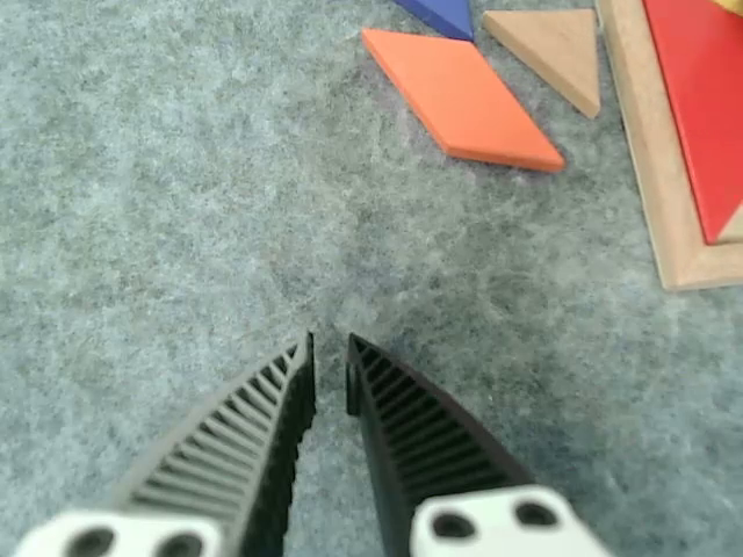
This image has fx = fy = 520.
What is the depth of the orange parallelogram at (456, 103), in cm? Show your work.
True size ≈ 2.6 cm
Edges: (426, 127), (495, 73)
Size in pixels = √((495 − 426)² + (127 − 73)²) = 88 px
Depth = focal length × true size / size in pixels = 520 × 2.6 / 88 = 15.4 cm
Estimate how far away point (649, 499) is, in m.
0.13
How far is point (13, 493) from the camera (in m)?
0.14
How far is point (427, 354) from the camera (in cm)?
14.4
